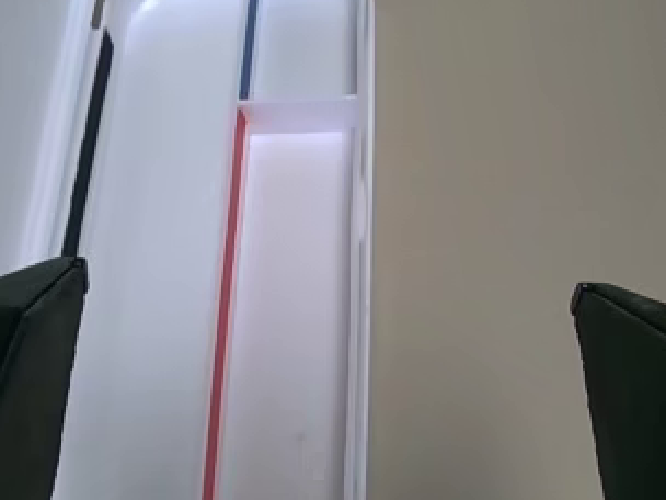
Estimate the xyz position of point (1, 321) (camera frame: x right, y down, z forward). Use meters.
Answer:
(-0.037, 0.008, 0.093)

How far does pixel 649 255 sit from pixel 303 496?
11.0cm

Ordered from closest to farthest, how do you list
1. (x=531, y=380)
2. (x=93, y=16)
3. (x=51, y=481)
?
(x=51, y=481) < (x=531, y=380) < (x=93, y=16)

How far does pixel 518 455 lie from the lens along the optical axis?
0.707ft

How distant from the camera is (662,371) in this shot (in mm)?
100

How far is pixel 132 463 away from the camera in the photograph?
0.718 ft

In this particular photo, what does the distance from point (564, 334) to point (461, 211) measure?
0.147 feet

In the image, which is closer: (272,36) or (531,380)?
(531,380)

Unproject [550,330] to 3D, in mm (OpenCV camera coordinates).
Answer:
(56, 21, 229)

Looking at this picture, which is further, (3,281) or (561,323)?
(561,323)

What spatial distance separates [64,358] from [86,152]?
16.5 centimetres

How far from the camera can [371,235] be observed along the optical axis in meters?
0.245

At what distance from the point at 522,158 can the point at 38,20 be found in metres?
0.149

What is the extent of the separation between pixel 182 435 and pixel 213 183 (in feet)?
0.248

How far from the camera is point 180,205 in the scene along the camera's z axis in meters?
0.253

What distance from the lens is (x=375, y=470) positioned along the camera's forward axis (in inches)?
8.59

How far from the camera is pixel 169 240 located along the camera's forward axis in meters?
0.248

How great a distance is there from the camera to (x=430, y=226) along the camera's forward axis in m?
0.246

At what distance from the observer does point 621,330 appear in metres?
0.110

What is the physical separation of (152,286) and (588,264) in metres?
0.119

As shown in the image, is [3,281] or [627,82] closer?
[3,281]

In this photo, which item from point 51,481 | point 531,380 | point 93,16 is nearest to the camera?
point 51,481

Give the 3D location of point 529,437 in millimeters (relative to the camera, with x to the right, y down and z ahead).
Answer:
(48, 46, 217)
